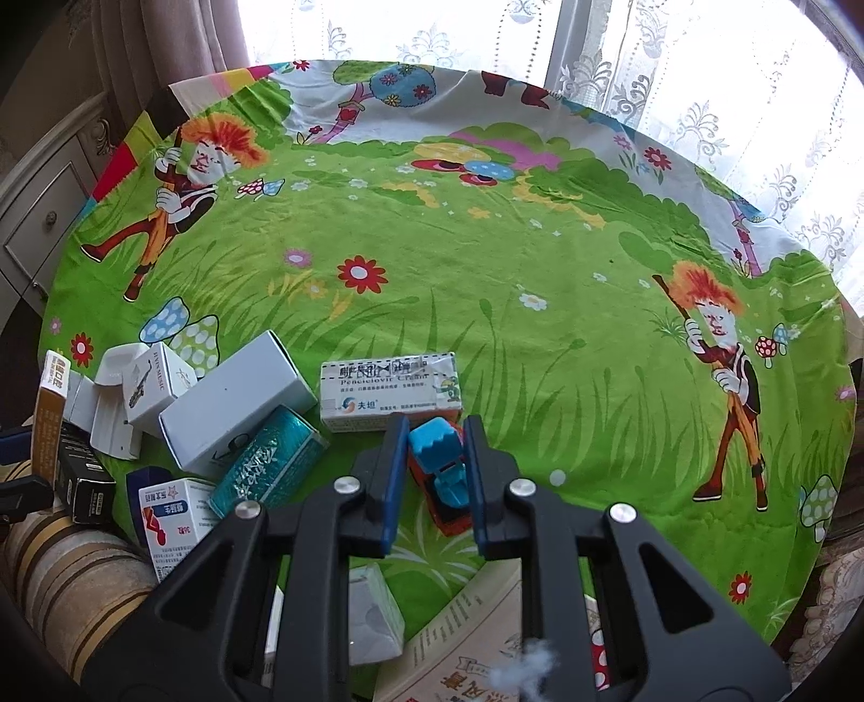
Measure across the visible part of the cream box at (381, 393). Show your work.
Real size ≈ 7.2 cm
Edge pixels: (319, 398), (459, 387)
Size in the image = √((459 - 319)² + (398 - 387)²) = 140 px
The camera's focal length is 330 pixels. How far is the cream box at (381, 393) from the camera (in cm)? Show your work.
Depth = focal length × real size / size in the image = 330 × 7.2 / 140 = 17.0 cm
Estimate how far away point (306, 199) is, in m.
0.287
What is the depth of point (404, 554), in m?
0.145
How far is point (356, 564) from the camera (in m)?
0.139
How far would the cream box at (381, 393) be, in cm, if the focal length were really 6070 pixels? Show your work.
Depth = focal length × real size / size in the image = 6070 × 7.2 / 140 = 312.2 cm
